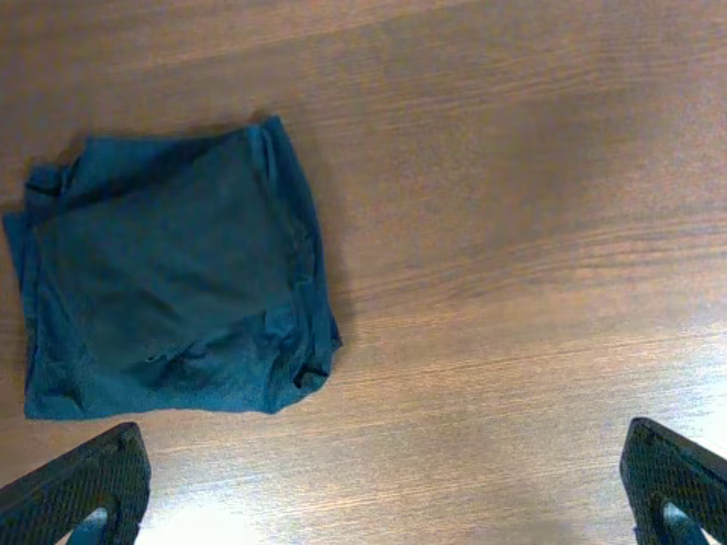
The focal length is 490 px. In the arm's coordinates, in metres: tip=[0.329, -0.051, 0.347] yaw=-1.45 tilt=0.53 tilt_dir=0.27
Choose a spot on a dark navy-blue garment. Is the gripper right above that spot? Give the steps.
Dark navy-blue garment: pixel (164, 233)
Where the gripper would land: (422, 337)
Error right in the image ≈ -0.212 m
Error up in the image ≈ 0.085 m
Image right, in the arm's axes = (cos(yaw), sin(yaw)) = (cos(-1.45), sin(-1.45)) = (0.121, -0.993)
Image up, in the arm's axes = (-sin(yaw), cos(yaw)) = (0.993, 0.121)
Move = error right × image right + error up × image up = -0.212 × (0.121, -0.993) + 0.085 × (0.993, 0.121) = (0.059, 0.221) m
New position = tip + move = (0.329, -0.051) + (0.059, 0.221) = (0.388, 0.170) m
Length of the move = √(0.059² + 0.221²) = 0.229 m
Lined up (within 0.02 m)? 0.229 ≥ 0.02, so no
